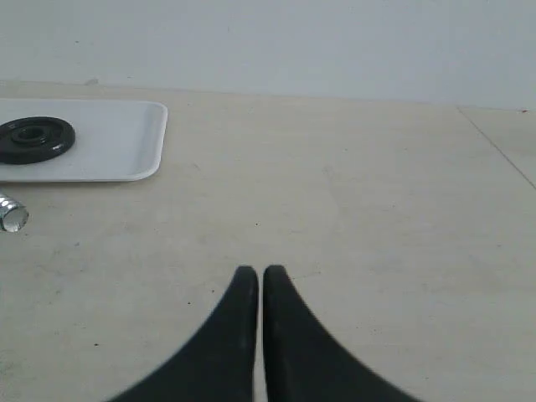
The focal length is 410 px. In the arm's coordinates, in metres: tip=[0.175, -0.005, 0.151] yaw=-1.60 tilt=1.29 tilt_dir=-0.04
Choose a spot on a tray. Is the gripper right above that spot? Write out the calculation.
Tray: pixel (126, 138)
Where the gripper would land: below the picture
Offset right in the picture: about -0.163 m
Offset up in the picture: about 0.377 m
Picture right, in the arm's axes = (cos(yaw), sin(yaw)) = (cos(-1.60), sin(-1.60)) = (-0.029, -1.000)
Picture up, in the arm's axes = (-sin(yaw), cos(yaw)) = (1.000, -0.029)
Move = offset right * picture right + offset up * picture up = -0.163 * (-0.029, -1.000) + 0.377 * (1.000, -0.029) = (0.382, 0.152) m
Goal = tip + move = (0.175, -0.005) + (0.382, 0.152) = (0.557, 0.147) m
Distance to move = sqrt(0.382^2 + 0.152^2) = 0.411 m
Lined up (within 0.02 m)? 0.411 >= 0.02, so no
